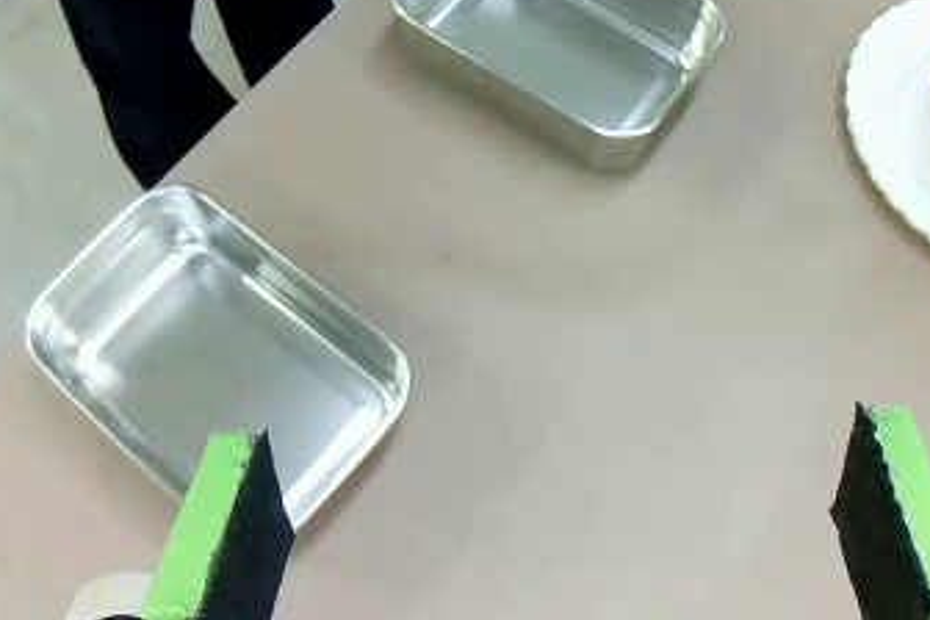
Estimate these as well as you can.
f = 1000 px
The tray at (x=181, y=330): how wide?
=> 128 mm wide.
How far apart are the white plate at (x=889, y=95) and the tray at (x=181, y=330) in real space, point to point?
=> I get 464 mm.
